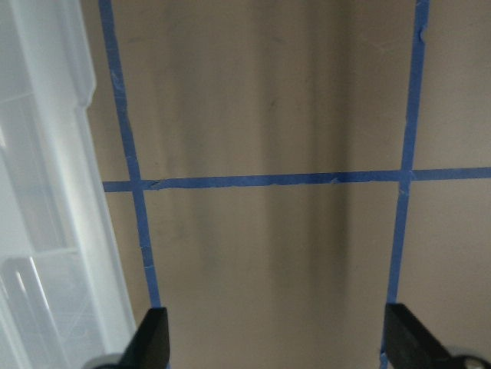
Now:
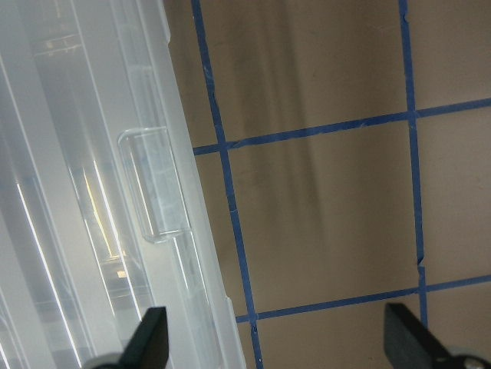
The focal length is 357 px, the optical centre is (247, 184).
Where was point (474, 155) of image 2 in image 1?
[481, 237]
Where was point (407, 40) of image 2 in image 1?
[419, 69]
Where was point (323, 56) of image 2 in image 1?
[289, 78]
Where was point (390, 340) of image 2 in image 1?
on the gripper
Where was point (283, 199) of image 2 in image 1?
[216, 260]
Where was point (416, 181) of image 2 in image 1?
[396, 260]
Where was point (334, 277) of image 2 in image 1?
[273, 354]
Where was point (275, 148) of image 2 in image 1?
[209, 196]
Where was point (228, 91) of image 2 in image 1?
[146, 112]
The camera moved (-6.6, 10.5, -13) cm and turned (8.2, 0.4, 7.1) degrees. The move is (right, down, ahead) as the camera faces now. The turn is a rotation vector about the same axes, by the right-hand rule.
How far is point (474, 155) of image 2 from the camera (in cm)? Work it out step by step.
Same point in image 1: (481, 237)
Lens distortion: small
Corrected for the turn = (481, 237) rotated by (-8.2, -0.4, -7.1) degrees = (492, 260)
Parallax in y = 260 - 155 = 105 px
Pixels from centre = 260 - 184 = 76 px
Depth = (focal length * move down - pixels from centre * move ahead) / parallax = (357 * 10.5 - 76 * (-13)) / 105 = (3748.5 - (-988)) / 105 = 4736.5 / 105 = 45.1 cm
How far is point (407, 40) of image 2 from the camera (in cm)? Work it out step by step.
Same point in image 1: (419, 69)
Lens distortion: small
Corrected for the turn = (419, 69) rotated by (-8.2, -0.4, -7.1) degrees = (398, 104)
Parallax in y = 104 - 40 = 64 px
Pixels from centre = 104 - 184 = -80 px
Depth = (focal length * move down - pixels from centre * move ahead) / parallax = (357 * 10.5 - (-80) * (-13)) / 64 = (3748.5 - 1040) / 64 = 2708.5 / 64 = 42.3 cm
